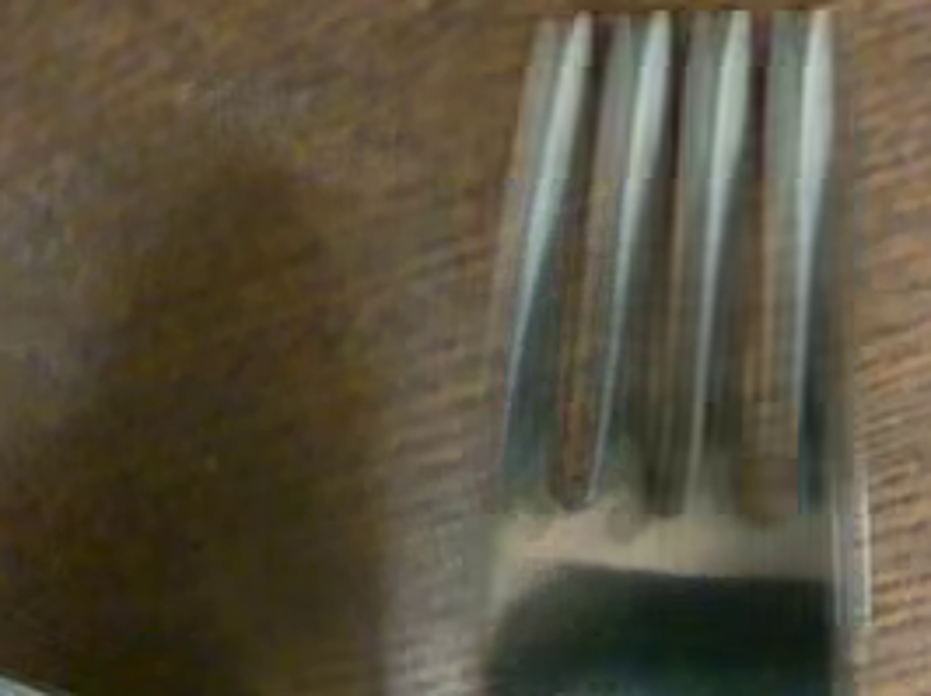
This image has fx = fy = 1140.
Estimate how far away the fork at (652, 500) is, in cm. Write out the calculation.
Physical size ~ 2.8 cm
Endpoints: (491, 500), (859, 500)
Size in pixels = 859 - 491 = 368 px
Distance from the camera = focal length * physical size / size in pixels = 1140 * 2.8 / 368 = 8.7 cm
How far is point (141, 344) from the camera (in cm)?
9.8
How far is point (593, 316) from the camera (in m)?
0.085
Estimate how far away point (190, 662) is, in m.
0.107
